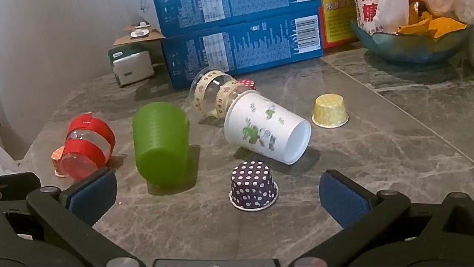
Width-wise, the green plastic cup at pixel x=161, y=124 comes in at 6.1 cm.
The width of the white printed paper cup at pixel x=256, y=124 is 5.7 cm.
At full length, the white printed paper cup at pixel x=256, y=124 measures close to 9.5 cm.
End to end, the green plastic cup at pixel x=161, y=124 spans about 10.0 cm.
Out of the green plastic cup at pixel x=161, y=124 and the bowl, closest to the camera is the green plastic cup.
